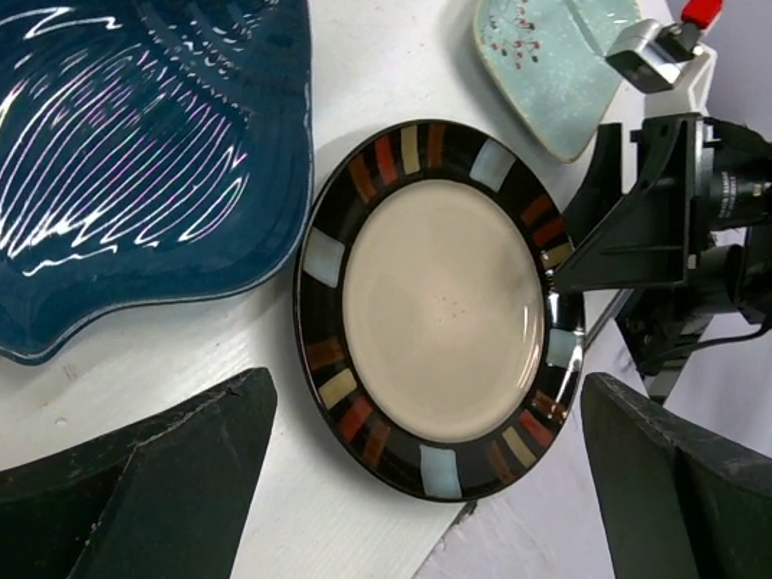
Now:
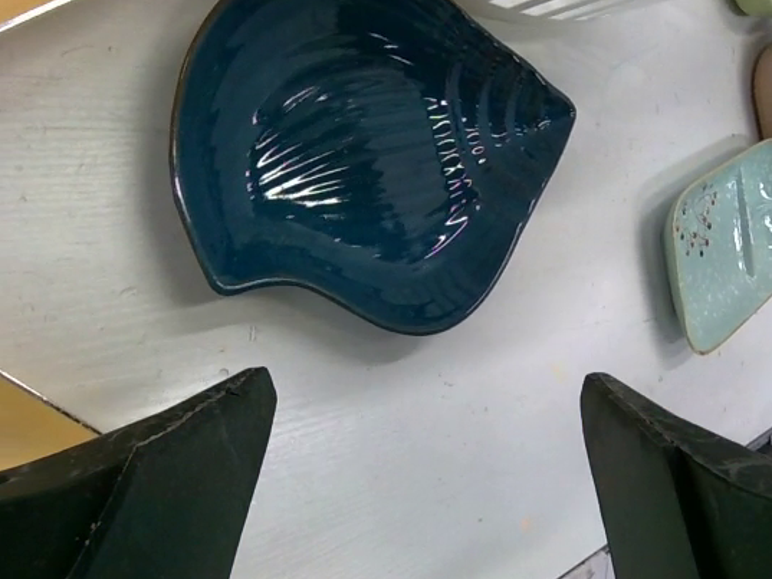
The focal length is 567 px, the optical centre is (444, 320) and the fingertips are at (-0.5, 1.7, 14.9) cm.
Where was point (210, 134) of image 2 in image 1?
out of view
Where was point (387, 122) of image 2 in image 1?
[108, 99]
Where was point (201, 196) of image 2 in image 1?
out of view
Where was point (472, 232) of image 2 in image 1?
[264, 157]
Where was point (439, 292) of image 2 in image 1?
[259, 234]
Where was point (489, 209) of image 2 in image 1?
[269, 121]
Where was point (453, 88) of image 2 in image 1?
[155, 20]
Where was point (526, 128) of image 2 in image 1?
[259, 14]
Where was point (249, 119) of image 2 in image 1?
out of view
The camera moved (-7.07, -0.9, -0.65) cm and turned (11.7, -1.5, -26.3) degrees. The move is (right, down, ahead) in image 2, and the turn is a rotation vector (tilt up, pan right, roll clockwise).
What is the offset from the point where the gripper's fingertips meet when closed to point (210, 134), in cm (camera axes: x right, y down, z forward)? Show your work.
In image 1: out of view, so can't triangulate
Estimated depth ≈ 19.6 cm
Right of the camera = (x - centre x) * depth / focal length = (210 - 444) * 19.6 / 567 = -8.1 cm
Down from the camera = (y - centre y) * depth / focal length = (134 - 320) * 19.6 / 567 = -6.4 cm
From the fingertips = (right, down, depth) - fingertips = (-8.1, -6.4, 19.6) - (-0.5, 1.7, 14.9) = (-7.6, -8.1, 4.7) cm
Between the fingers? no
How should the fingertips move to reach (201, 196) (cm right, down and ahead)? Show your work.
In image 1: out of view, so can't triangulate
Estimated depth ≈ 19.3 cm
Right of the camera = (x - centre x) * depth / focal length = (201 - 444) * 19.3 / 567 = -8.3 cm
Down from the camera = (y - centre y) * depth / focal length = (196 - 320) * 19.3 / 567 = -4.2 cm
From the fingertips = (right, down, depth) - fingertips = (-8.3, -4.2, 19.3) - (-0.5, 1.7, 14.9) = (-7.8, -5.9, 4.4) cm
Between the fingers? no
